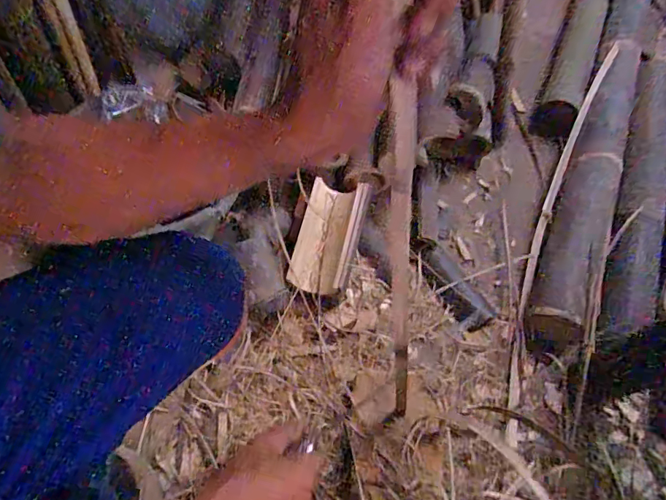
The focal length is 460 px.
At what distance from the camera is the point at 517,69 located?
0.771 metres

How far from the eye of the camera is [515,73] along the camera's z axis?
0.775 metres

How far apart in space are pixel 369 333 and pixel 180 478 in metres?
0.316

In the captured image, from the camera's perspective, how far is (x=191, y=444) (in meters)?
0.584

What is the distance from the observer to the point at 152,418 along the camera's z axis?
592 millimetres

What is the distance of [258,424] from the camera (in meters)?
0.601

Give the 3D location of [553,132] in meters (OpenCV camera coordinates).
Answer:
(0.384, -0.205, 0.839)

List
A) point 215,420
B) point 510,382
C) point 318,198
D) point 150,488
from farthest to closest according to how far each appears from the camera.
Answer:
point 318,198, point 510,382, point 215,420, point 150,488

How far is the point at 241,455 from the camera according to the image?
1.912 ft

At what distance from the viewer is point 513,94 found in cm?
78.4

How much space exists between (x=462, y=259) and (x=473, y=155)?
7.09 inches

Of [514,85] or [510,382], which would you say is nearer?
[510,382]

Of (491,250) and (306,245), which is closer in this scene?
(306,245)

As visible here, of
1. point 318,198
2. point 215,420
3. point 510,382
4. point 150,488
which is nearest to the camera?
point 150,488

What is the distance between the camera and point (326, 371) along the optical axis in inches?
25.29

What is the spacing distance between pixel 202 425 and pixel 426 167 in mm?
515

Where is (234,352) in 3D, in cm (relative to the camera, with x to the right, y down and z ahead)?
(-13.8, 14.3, 63.6)

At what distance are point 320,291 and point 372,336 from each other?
0.330ft

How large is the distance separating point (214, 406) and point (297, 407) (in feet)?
0.367

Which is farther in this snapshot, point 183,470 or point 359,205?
point 359,205

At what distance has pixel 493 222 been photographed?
798 millimetres

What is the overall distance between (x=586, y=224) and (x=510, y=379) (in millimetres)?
353

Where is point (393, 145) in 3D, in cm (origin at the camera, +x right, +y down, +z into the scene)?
(8.9, -15.2, 69.0)
